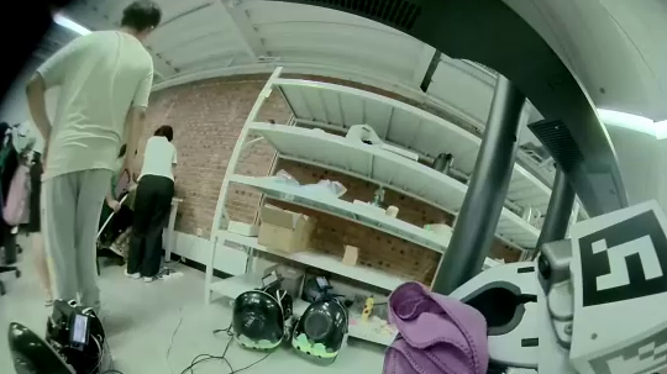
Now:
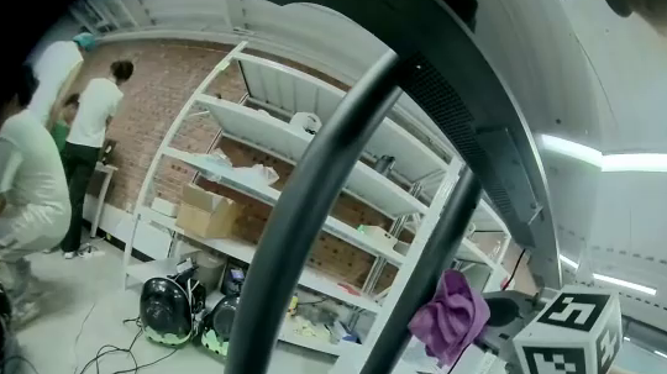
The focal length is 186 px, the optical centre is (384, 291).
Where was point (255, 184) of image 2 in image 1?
[325, 198]
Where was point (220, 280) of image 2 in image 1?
[300, 289]
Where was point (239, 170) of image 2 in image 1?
[306, 188]
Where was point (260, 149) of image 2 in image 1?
[317, 166]
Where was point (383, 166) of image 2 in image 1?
[442, 164]
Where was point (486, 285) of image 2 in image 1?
hidden
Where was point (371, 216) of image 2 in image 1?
[432, 214]
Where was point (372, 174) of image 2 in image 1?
[431, 173]
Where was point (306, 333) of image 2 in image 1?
[384, 332]
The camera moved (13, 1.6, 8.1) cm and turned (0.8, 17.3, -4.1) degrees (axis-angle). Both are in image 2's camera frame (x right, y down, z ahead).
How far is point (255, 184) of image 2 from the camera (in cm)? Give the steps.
Same point in image 1: (325, 198)
Lens distortion: too large to triangulate
Estimated depth ≈ 90.0 cm
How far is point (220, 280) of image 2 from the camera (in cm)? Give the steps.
Same point in image 1: (300, 289)
Lens distortion: too large to triangulate
Estimated depth ≈ 120.6 cm
